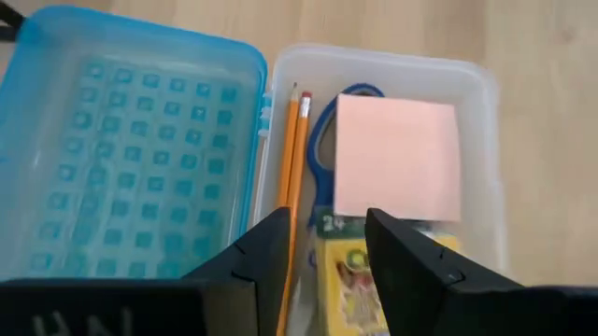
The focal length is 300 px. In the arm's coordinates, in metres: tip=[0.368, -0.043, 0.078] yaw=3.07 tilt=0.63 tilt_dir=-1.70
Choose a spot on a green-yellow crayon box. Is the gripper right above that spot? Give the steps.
Green-yellow crayon box: pixel (350, 271)
Spot straight below the gripper: (316, 235)
Gap right in the image: about 0.015 m
Gap up in the image: about -0.018 m
Image right, in the arm's axes = (cos(yaw), sin(yaw)) = (cos(3.07), sin(3.07)) = (-0.997, 0.072)
Image up, in the arm's axes = (-sin(yaw), cos(yaw)) = (-0.072, -0.997)
Move = gap right * image right + gap up * image up = 0.015 * (-0.997, 0.072) + (-0.018) * (-0.072, -0.997) = (-0.014, 0.019) m
Goal = tip + move = (0.368, -0.043) + (-0.014, 0.019) = (0.354, -0.024) m
Length of the move = sqrt((-0.014)^2 + 0.019^2) = 0.024 m
Lined up (within 0.02 m)? 0.024 >= 0.02, so no
